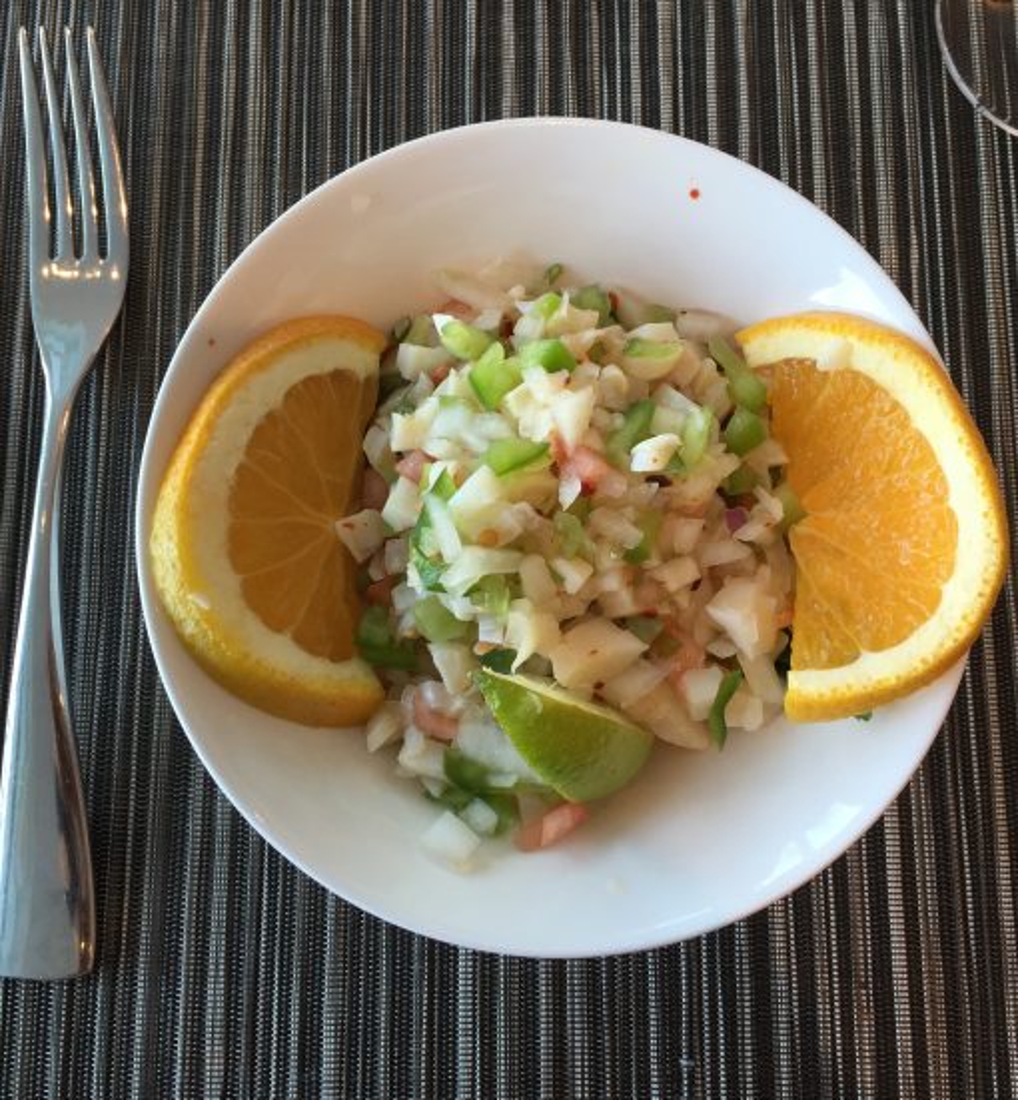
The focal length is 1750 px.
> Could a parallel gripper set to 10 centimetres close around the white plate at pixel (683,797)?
no
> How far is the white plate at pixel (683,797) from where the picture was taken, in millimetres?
354 millimetres
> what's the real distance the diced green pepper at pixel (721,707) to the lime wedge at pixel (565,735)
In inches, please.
1.6 inches
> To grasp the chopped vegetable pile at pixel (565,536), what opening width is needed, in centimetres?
9.2 centimetres
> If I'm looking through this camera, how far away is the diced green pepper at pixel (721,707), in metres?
0.351 metres
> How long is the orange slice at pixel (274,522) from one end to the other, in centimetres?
7.7 centimetres
